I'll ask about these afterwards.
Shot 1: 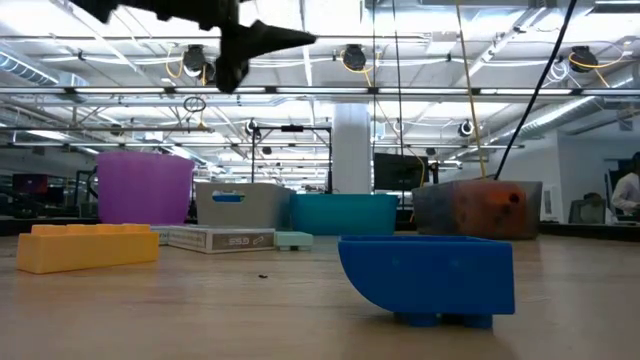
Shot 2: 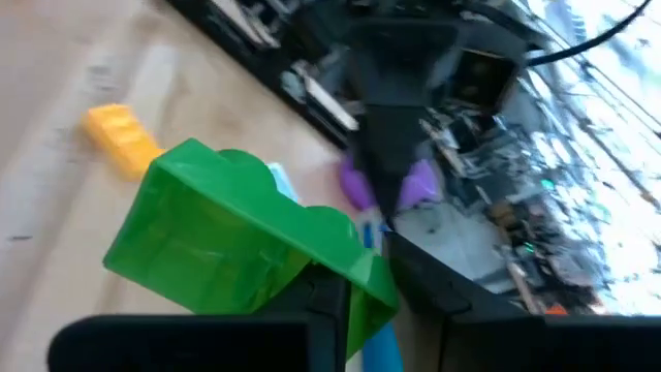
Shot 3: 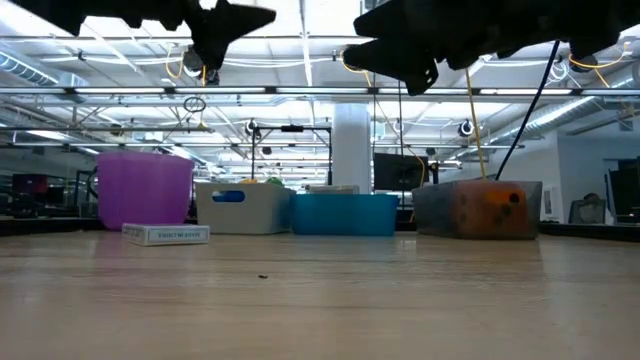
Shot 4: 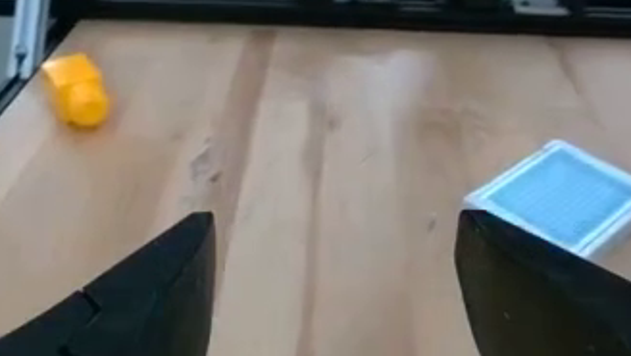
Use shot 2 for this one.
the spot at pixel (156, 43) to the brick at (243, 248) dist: 41.1 cm
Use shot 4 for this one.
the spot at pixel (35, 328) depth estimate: 6.4 cm
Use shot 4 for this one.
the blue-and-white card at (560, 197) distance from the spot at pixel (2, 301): 29.3 cm
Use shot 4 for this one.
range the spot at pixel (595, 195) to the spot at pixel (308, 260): 16.0 cm
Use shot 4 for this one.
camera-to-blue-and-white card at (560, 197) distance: 34.8 cm
